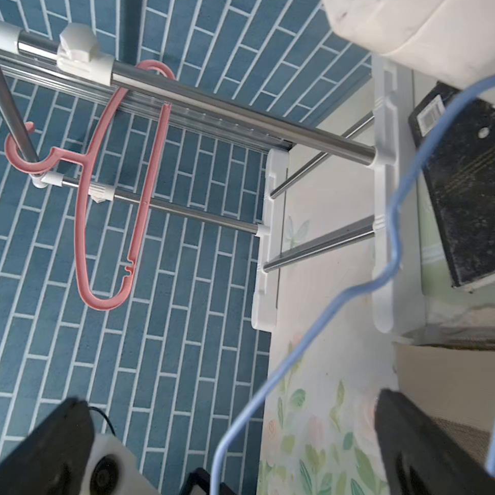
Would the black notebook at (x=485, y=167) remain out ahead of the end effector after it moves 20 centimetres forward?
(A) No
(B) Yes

B

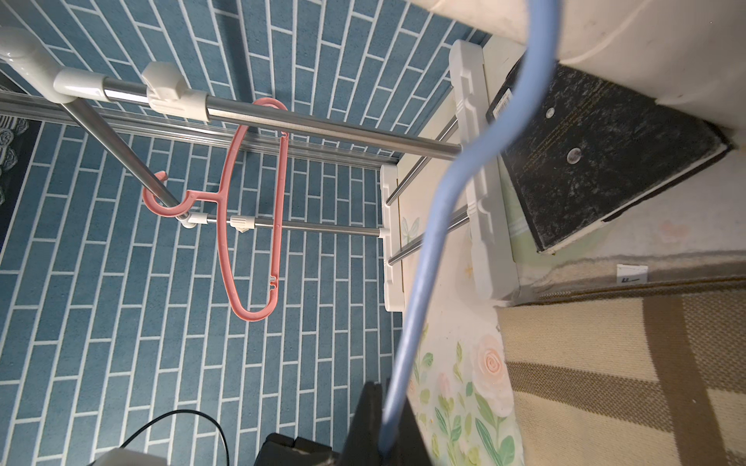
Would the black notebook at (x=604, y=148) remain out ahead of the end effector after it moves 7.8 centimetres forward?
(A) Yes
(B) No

A

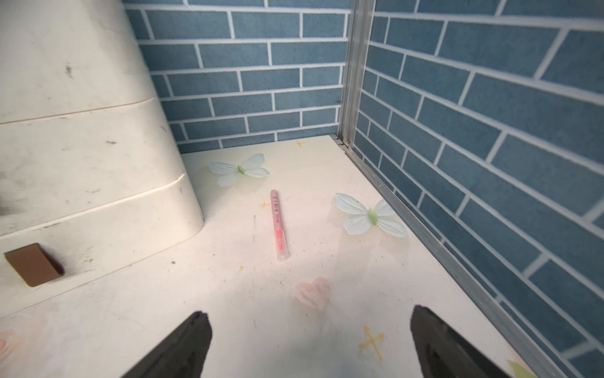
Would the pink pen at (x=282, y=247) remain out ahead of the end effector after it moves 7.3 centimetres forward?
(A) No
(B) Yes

B

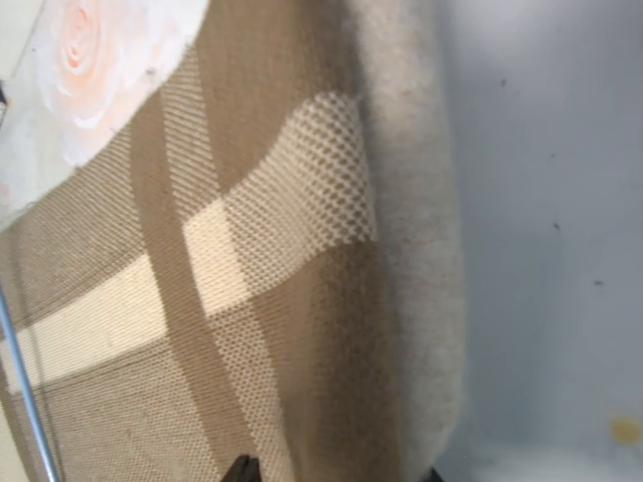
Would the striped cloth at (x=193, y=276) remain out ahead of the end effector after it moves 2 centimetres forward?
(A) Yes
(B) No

A

